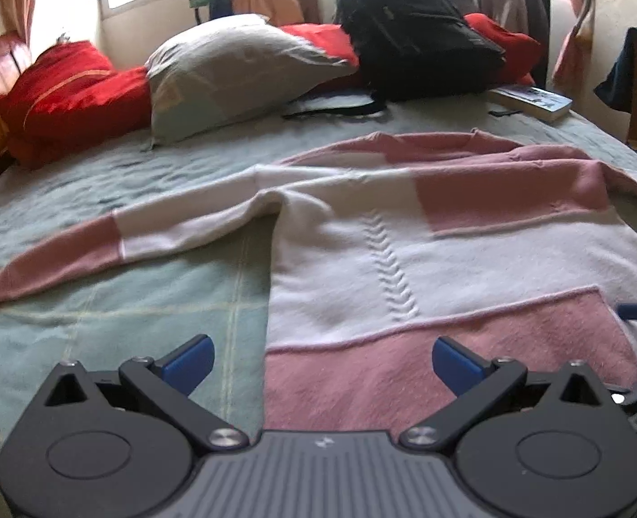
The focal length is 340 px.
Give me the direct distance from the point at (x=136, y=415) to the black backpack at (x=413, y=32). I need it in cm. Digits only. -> 73.8
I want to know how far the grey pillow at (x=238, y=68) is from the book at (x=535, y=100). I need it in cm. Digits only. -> 71.8
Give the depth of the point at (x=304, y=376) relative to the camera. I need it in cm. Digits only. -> 20.5
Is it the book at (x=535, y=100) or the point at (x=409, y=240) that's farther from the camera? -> book at (x=535, y=100)
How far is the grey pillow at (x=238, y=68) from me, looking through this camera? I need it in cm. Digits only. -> 60.8
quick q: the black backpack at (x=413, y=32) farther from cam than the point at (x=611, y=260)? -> yes
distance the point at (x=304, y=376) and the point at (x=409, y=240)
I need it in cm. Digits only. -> 15.8
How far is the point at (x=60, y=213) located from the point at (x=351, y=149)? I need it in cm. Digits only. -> 46.6
